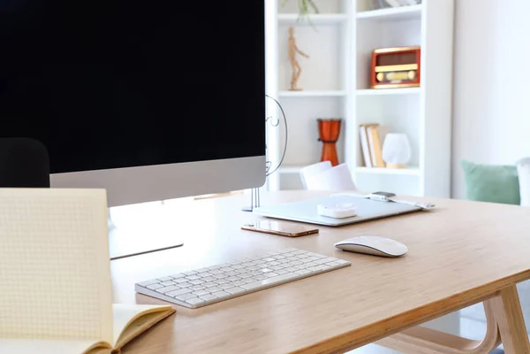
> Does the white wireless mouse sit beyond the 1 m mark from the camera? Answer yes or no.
Yes
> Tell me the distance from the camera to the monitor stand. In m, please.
1.57
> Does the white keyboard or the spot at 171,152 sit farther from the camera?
spot at 171,152
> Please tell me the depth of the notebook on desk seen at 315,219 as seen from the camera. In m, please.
1.71
